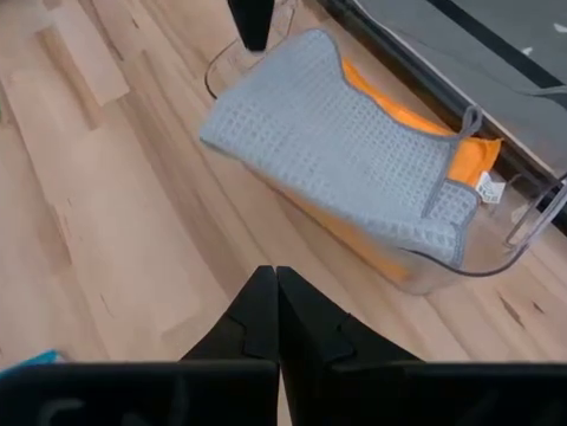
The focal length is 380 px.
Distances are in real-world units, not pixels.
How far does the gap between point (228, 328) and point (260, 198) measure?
1.006 ft

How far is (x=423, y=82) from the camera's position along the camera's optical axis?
0.41 metres

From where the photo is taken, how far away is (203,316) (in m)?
0.33

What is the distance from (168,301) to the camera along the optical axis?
1.092ft

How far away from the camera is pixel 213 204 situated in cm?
37.1

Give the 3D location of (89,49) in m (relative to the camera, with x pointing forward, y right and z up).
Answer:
(0.465, -0.249, 0.210)

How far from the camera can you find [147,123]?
16.28 inches

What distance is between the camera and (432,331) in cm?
32.0

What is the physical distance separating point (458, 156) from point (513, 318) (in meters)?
0.14

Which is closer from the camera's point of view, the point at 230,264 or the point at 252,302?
the point at 252,302

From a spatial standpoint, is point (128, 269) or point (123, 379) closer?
point (123, 379)

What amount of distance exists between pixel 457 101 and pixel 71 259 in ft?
1.34

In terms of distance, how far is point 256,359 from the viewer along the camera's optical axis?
2.31 inches

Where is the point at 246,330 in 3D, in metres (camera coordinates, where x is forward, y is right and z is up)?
(0.068, -0.007, -0.021)

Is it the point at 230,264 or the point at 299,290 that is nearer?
the point at 299,290

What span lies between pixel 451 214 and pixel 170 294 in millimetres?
251

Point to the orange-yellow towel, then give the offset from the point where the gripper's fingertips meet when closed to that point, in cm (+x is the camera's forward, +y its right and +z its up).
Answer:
(406, 118), offset (28.0, 12.1, 11.1)

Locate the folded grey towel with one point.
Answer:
(343,141)

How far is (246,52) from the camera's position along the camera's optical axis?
0.45 metres
